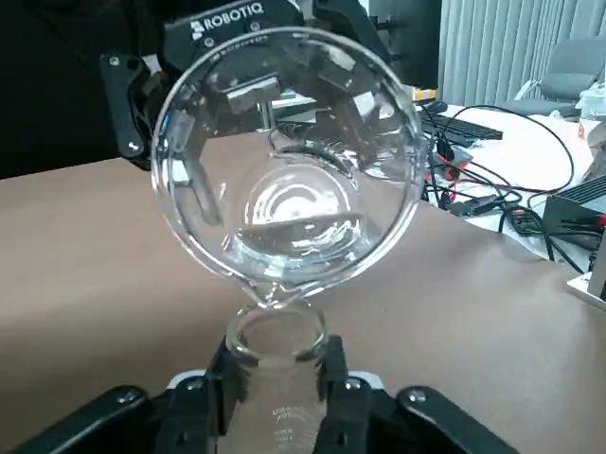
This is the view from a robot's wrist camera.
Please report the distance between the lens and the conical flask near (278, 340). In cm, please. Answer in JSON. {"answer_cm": 14.1}
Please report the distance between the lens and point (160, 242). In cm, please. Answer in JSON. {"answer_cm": 60.3}
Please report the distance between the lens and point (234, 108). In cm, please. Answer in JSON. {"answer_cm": 16.8}
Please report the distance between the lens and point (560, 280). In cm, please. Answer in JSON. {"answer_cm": 41.5}
